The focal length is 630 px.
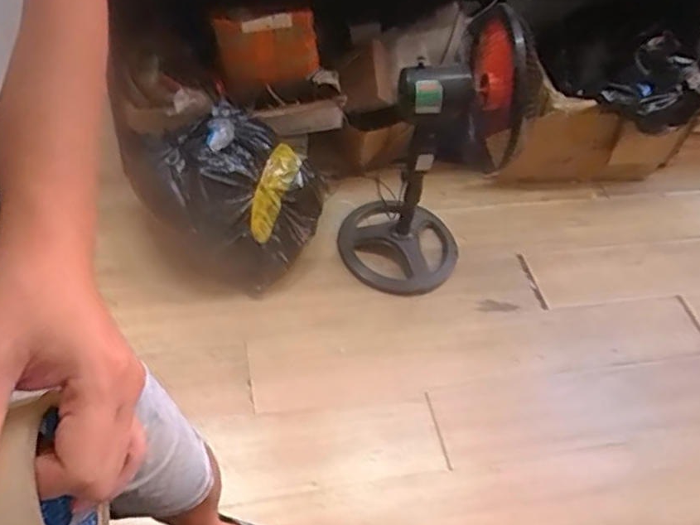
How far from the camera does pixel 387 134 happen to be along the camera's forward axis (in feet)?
5.927

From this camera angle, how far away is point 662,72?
1750 mm

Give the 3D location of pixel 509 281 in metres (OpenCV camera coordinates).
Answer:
(0.426, 0.052, 1.701)

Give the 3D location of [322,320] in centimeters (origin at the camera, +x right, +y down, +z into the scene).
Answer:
(-6.9, 14.5, 156.1)

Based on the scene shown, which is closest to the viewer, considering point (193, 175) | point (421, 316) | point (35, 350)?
point (35, 350)

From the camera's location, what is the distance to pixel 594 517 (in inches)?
52.69

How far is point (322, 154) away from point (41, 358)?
1.735 metres

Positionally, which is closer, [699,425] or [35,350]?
[35,350]

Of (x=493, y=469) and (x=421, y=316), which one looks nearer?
(x=493, y=469)

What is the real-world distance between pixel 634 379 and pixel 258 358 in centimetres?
90.7

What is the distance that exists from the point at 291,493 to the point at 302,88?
1034 mm

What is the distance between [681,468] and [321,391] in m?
0.830

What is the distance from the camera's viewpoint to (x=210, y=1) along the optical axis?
1557 mm

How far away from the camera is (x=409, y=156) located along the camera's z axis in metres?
1.767

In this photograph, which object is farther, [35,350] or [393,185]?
[393,185]

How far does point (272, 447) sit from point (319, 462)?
0.349 feet

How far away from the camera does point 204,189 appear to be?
143.2cm

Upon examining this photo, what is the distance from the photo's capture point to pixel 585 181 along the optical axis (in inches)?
73.95

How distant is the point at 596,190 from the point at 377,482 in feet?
3.717

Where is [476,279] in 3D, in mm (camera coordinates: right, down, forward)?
(338, 45, 1696)

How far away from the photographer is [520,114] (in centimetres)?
127.5

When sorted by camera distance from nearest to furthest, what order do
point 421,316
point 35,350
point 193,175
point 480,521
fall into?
point 35,350 < point 480,521 < point 193,175 < point 421,316

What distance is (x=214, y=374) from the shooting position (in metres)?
1.429
